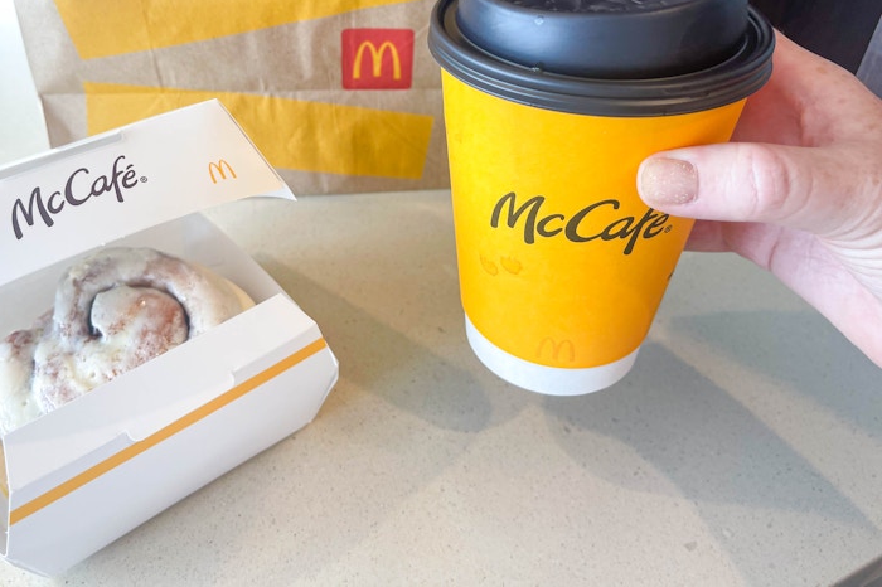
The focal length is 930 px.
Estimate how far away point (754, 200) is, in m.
0.25
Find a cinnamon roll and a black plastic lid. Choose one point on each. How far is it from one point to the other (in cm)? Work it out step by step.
Cinnamon roll: at (105, 329), depth ~ 27.9 cm
Black plastic lid: at (605, 27), depth ~ 23.0 cm
Gap across the image ~ 16.0 cm
Depth gap = 27.9 - 23.0 = 4.9 cm
Total distance = sqrt(gap across the image**2 + depth gap**2) = sqrt(16.0**2 + 4.9**2) = 16.7 cm
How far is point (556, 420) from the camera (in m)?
0.31
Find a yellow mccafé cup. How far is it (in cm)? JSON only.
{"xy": [584, 139], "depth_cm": 24.2}
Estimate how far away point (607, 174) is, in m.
0.25
